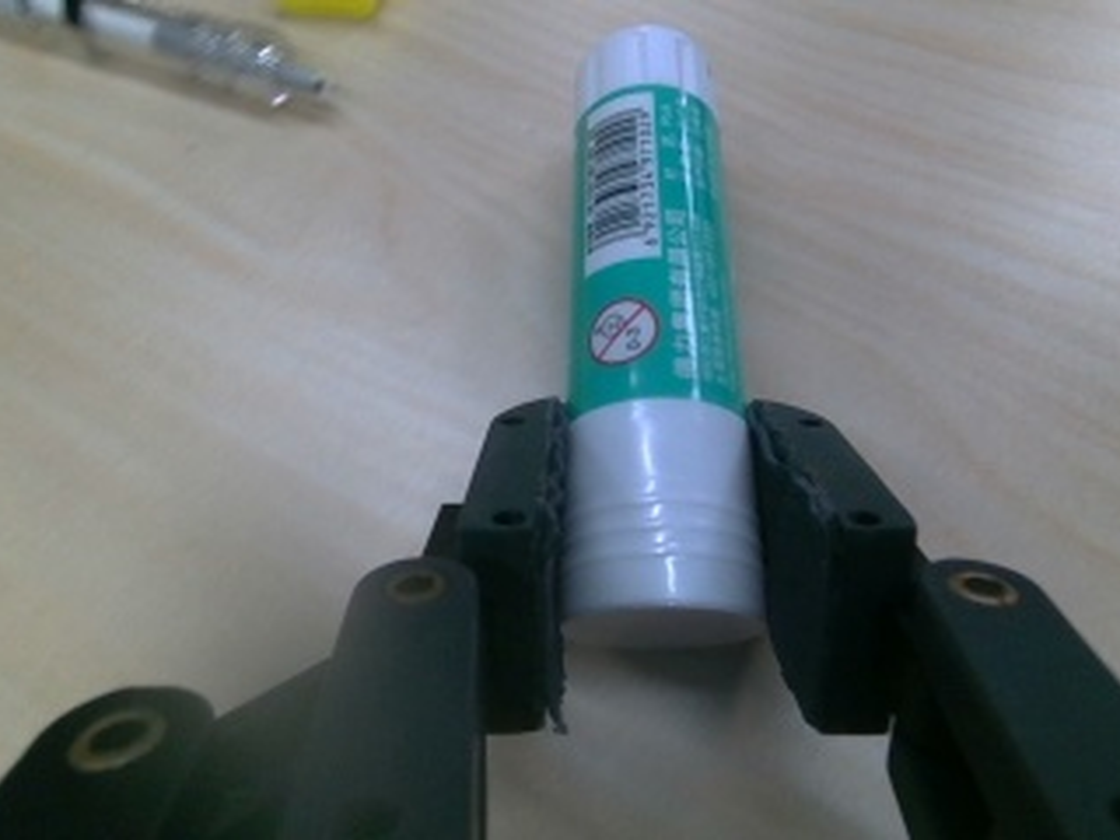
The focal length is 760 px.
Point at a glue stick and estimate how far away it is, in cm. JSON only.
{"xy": [659, 568], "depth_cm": 8.0}
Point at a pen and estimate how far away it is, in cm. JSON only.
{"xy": [232, 54], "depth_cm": 14.9}
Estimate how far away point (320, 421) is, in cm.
12.1
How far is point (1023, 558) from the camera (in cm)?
11.1
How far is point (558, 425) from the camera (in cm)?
9.3
